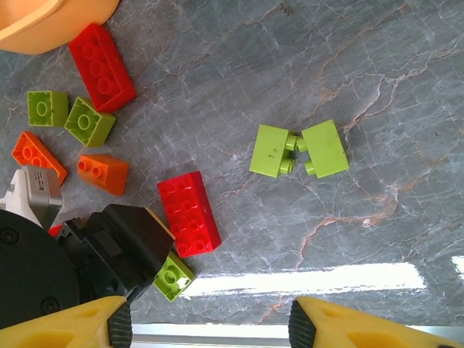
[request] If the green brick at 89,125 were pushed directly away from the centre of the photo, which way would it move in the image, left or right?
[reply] left
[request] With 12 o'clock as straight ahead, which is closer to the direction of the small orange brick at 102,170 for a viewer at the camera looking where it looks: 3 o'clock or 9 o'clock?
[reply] 9 o'clock
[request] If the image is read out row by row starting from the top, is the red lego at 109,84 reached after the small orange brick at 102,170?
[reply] no
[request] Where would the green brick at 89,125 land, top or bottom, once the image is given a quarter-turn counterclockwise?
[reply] bottom
